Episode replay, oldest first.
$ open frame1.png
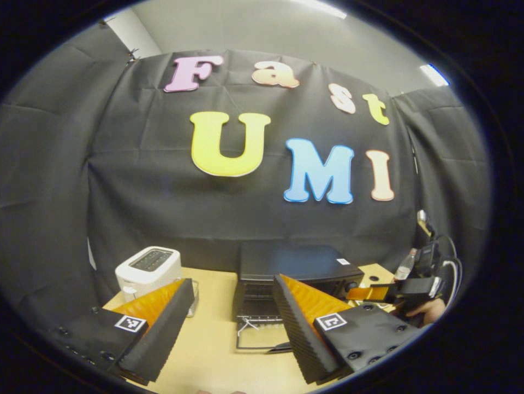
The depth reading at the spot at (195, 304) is 41.9 centimetres.
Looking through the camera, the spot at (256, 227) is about 75.2 centimetres away.
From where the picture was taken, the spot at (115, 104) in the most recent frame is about 54.3 centimetres away.
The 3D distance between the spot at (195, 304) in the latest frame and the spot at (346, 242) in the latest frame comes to 78.3 centimetres.
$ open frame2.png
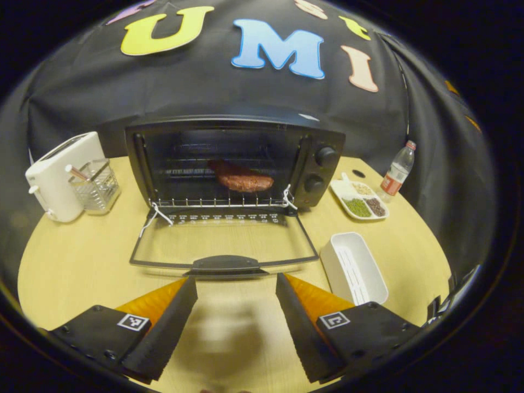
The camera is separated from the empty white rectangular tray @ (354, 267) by 27.6 centimetres.
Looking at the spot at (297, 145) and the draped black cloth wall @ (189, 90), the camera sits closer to the spot at (297, 145).
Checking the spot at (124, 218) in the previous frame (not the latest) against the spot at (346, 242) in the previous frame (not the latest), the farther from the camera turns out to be the spot at (346, 242) in the previous frame (not the latest).
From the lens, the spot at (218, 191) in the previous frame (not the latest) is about 70.8 centimetres away.
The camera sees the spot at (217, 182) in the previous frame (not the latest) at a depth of 70.5 centimetres.
